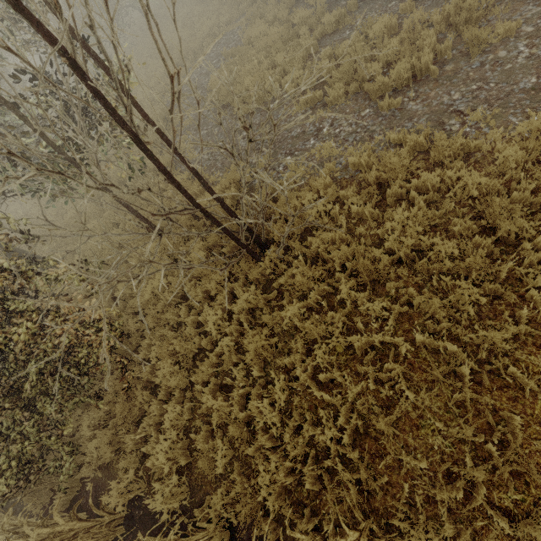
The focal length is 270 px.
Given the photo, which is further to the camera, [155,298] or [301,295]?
[155,298]

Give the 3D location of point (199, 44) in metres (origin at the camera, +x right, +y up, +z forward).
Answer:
(-3.97, 12.58, 15.05)

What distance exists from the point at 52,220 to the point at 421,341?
14876 mm

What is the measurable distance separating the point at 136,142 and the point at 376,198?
446 centimetres

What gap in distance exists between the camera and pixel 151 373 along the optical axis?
5.92 m

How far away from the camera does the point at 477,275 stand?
3912mm

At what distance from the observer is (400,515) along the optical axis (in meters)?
3.16

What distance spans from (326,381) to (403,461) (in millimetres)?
1376

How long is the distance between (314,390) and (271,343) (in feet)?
3.33

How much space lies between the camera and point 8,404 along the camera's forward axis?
403cm

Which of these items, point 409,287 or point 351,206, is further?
point 351,206

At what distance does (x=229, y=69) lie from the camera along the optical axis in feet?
37.6

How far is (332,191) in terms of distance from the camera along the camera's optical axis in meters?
5.82

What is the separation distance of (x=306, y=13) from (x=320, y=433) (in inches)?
526

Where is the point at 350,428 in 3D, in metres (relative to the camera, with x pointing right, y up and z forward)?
(1.13, -2.24, 3.82)

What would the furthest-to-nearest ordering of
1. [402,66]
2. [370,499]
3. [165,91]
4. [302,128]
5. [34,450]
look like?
[165,91]
[302,128]
[402,66]
[34,450]
[370,499]

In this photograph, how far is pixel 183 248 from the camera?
712cm

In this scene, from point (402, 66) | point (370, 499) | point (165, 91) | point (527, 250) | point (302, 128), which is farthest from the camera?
point (165, 91)

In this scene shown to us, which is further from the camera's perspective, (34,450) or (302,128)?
(302,128)

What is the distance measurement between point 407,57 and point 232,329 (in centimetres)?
755

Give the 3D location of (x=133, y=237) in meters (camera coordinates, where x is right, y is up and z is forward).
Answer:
(-4.36, 1.06, 8.58)

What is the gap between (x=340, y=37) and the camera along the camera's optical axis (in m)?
9.12

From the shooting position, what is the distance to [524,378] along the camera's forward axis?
3.27 meters
